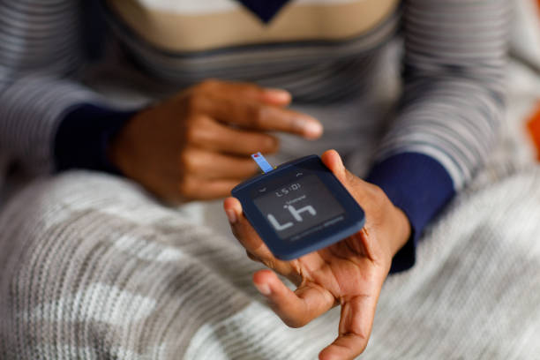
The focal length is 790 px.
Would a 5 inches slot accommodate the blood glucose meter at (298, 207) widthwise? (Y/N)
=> Y
